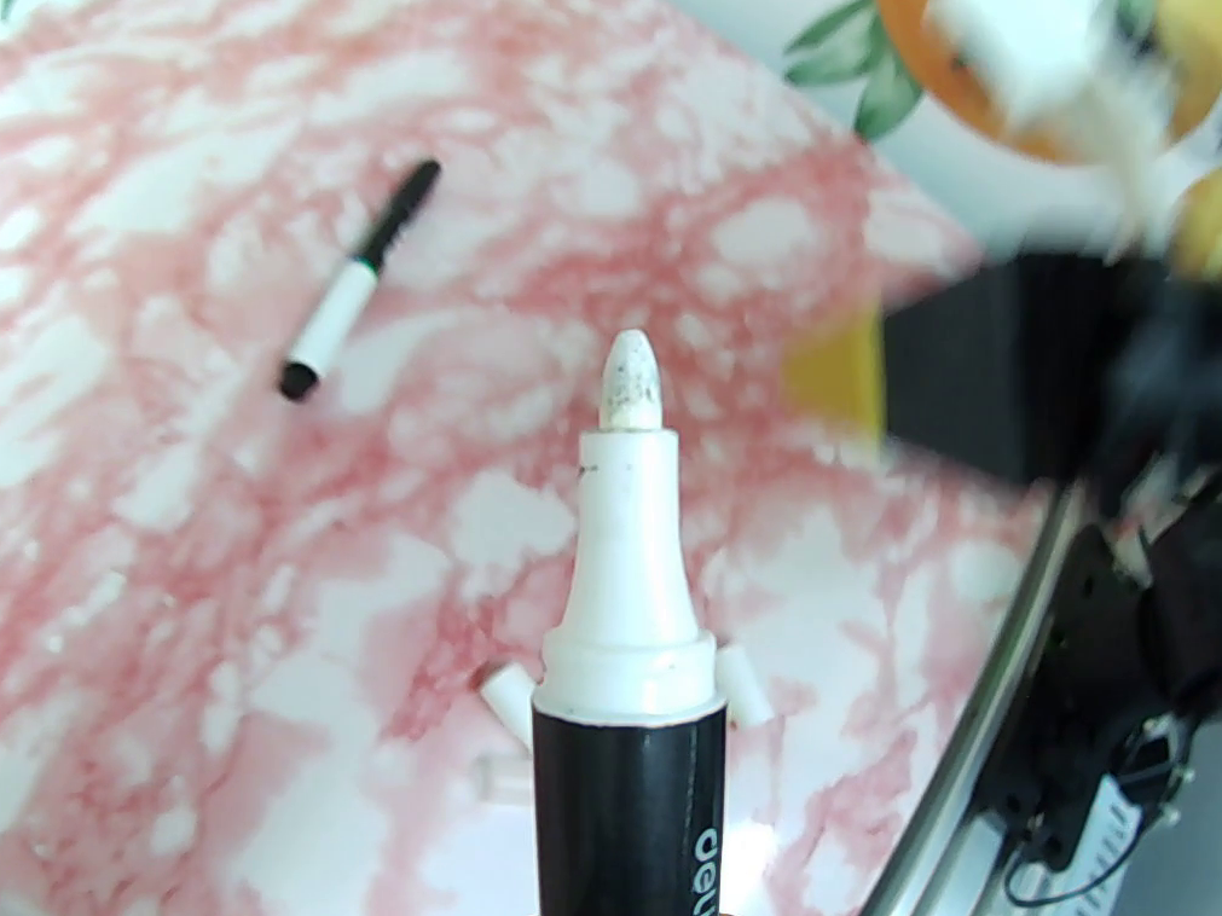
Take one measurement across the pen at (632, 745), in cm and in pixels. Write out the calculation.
True size ~ 1.4 cm
Opposite edges: (533, 745), (724, 745)
Size in the image = 724 - 533 = 191 px
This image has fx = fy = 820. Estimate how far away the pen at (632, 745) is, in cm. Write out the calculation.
Depth = focal length * true size / size in the image = 820 * 1.4 / 191 = 6.0 cm
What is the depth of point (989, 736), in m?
0.34
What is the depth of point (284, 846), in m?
0.23
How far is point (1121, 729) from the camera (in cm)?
33.4
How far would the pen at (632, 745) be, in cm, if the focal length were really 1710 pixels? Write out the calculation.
Depth = focal length * true size / size in the image = 1710 * 1.4 / 191 = 12.5 cm
